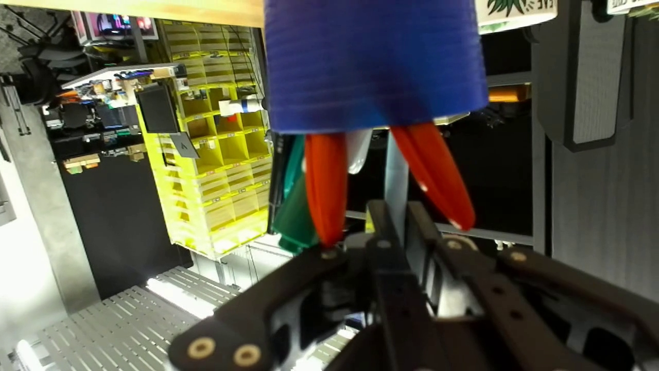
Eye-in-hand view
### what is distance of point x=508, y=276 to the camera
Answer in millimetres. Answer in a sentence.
Measured from the camera, point x=508, y=276 is 111 mm away.

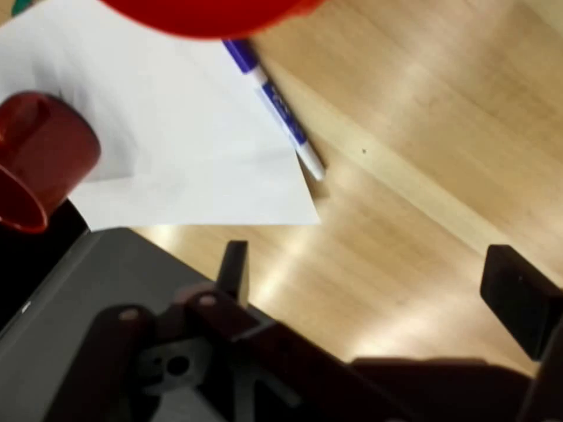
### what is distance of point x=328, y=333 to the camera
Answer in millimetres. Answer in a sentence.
Measured from the camera, point x=328, y=333 is 484 mm away.

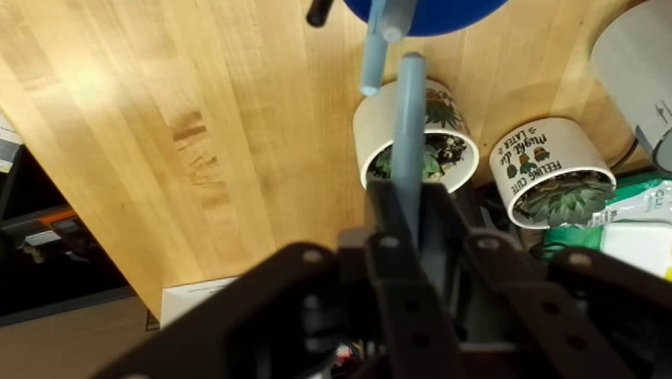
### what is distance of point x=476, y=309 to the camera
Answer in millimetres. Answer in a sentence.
Measured from the camera, point x=476, y=309 is 122 mm away.

